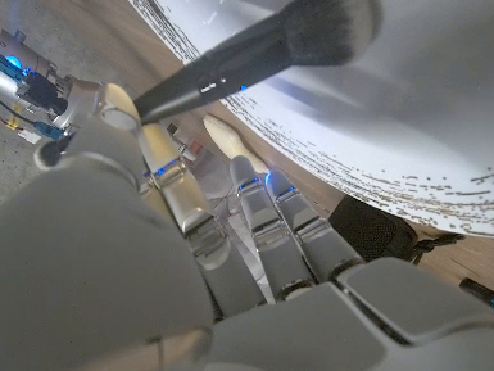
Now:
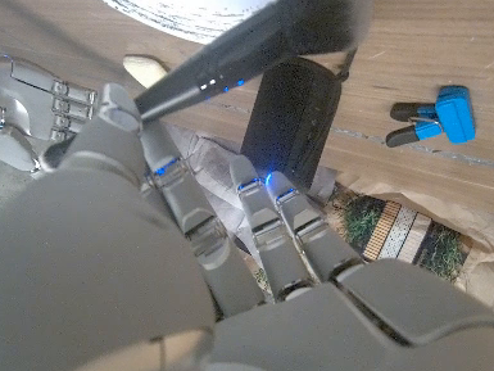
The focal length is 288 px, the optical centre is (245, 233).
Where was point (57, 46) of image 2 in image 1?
[145, 75]
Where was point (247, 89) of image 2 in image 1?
[315, 189]
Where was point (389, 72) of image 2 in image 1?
[477, 265]
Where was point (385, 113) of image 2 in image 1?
[452, 276]
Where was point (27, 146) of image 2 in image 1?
hidden
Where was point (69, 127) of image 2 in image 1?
hidden
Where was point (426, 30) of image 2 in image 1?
out of view
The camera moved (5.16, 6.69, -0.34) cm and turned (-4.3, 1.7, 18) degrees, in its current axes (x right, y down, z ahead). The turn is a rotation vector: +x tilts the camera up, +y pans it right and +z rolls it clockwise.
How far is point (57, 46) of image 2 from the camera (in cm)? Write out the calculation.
Match in image 1: (145, 75)
Lens distortion: small, but non-square pixels can throw off triangulation
Depth ≈ 48.6 cm
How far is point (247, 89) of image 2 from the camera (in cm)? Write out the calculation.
Match in image 1: (315, 189)
Lens distortion: small, but non-square pixels can throw off triangulation
Depth ≈ 36.1 cm
